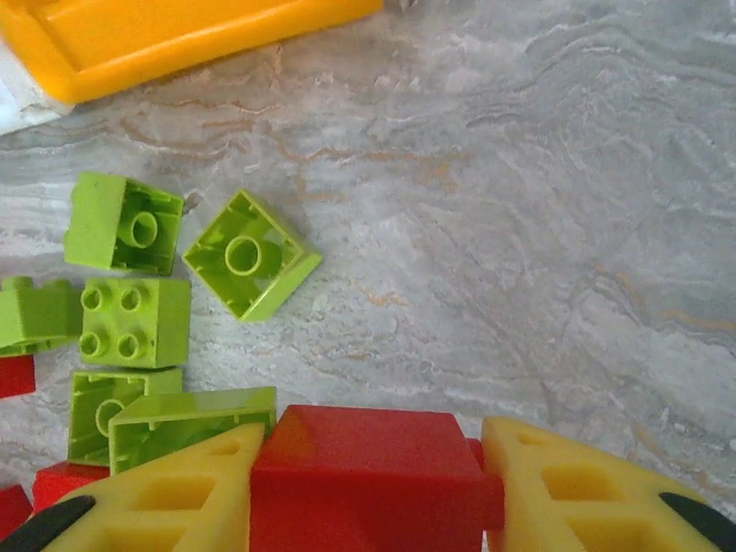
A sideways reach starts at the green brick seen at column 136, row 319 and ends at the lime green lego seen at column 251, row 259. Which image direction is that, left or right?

right

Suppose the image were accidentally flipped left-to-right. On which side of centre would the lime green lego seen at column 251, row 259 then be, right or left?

right

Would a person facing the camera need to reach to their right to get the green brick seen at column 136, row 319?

yes

